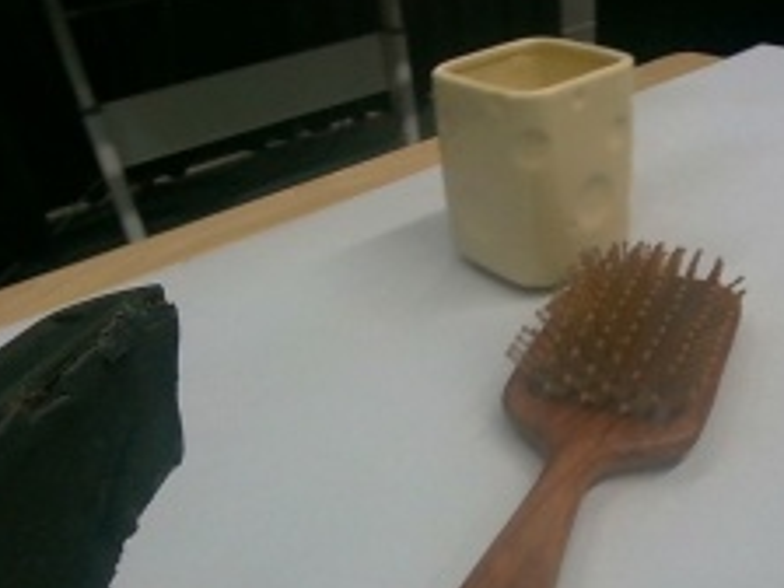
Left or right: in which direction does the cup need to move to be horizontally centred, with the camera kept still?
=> left
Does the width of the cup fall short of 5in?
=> yes
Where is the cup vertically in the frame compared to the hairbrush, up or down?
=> up
